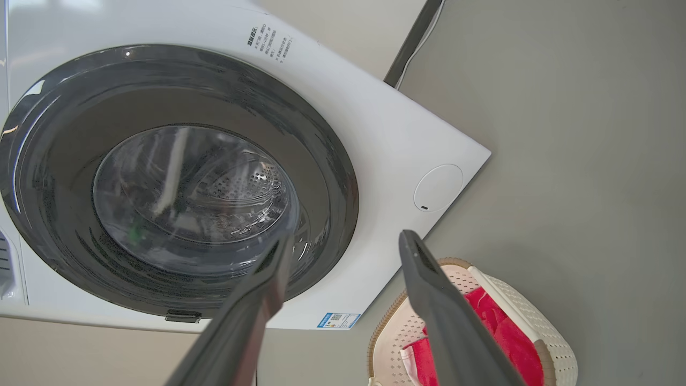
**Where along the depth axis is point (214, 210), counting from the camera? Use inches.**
approximately 17.6 in

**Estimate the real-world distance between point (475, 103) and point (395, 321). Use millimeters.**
approximately 434 mm

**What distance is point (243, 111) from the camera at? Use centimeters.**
approximately 32.9 cm

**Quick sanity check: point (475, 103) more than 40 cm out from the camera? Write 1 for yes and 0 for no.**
1

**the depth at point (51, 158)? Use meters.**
approximately 0.297 m

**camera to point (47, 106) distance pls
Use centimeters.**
approximately 26.3 cm

